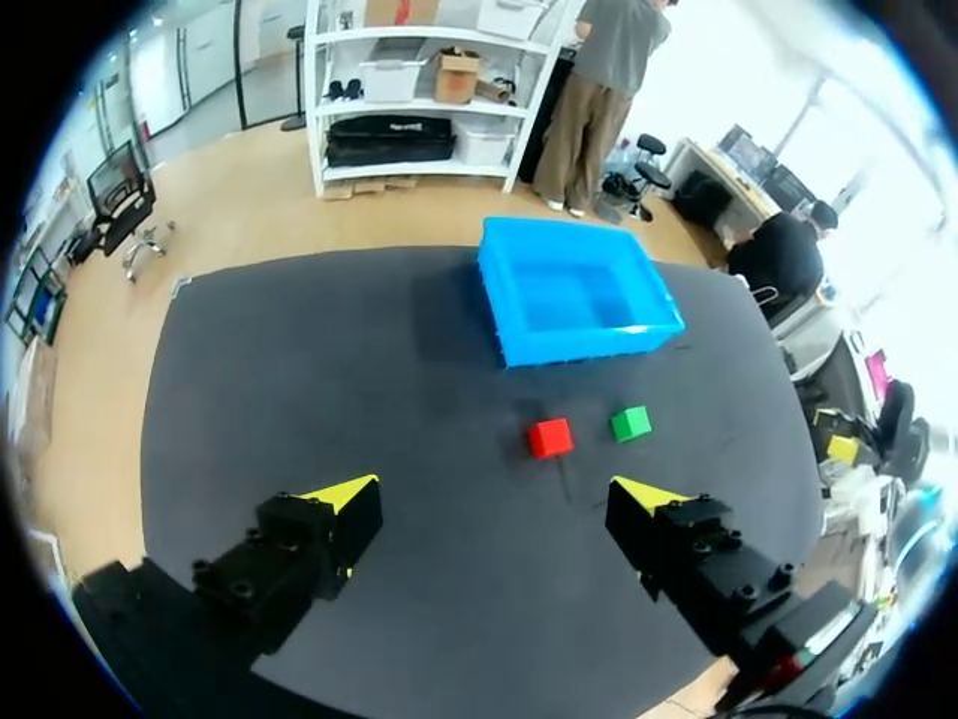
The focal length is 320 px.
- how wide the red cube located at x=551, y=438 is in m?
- 0.041 meters
